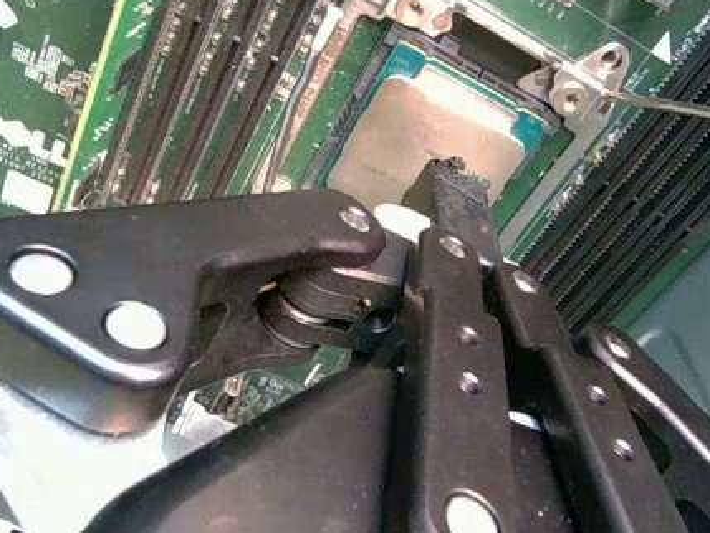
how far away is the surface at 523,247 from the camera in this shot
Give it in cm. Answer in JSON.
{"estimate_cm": 19.5}
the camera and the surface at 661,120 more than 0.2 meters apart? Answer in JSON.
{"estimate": false}
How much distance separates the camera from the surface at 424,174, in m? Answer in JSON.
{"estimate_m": 0.159}
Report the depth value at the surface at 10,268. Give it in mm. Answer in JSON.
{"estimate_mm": 70}
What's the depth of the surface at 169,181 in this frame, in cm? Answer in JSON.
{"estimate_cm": 18.6}
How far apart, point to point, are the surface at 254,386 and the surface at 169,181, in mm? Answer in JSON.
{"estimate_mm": 86}
